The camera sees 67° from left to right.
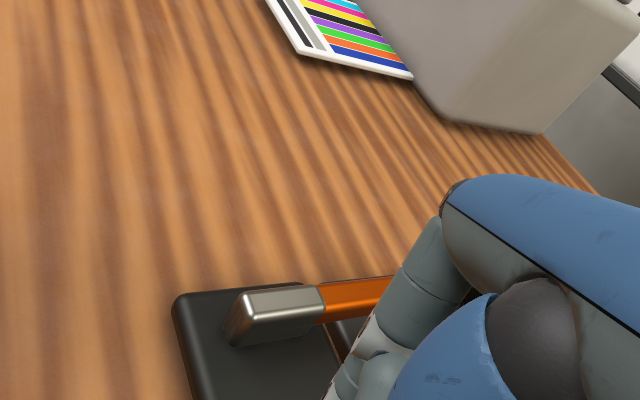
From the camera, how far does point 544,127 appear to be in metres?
1.195

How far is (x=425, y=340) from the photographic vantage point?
127 millimetres

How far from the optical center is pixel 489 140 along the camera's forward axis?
3.570 ft

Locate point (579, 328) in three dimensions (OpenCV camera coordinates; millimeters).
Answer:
(52, 26, 97)

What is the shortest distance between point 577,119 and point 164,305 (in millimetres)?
3488

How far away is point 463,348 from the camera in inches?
4.42

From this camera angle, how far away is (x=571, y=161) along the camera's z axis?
10.912ft

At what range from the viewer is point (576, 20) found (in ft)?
3.014

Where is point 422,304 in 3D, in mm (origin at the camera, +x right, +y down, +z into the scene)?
(42, 43, 201)

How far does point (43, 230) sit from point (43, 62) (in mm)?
252

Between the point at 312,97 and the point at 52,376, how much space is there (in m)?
0.594

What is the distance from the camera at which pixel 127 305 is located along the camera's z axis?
418 mm

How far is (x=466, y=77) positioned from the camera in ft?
3.110

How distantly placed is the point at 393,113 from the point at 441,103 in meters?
0.121

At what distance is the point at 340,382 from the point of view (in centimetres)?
22.5

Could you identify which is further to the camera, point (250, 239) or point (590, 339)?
point (250, 239)

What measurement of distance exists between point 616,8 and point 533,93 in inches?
8.40

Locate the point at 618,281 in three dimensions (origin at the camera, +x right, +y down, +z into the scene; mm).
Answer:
(57, 16, 92)

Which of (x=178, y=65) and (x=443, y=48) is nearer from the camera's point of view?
(x=178, y=65)

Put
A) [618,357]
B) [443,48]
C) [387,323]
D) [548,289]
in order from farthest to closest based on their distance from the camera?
[443,48]
[387,323]
[548,289]
[618,357]

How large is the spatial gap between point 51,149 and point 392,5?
0.850 m

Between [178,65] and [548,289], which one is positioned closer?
[548,289]

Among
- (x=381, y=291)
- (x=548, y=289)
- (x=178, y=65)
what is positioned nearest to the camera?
(x=548, y=289)
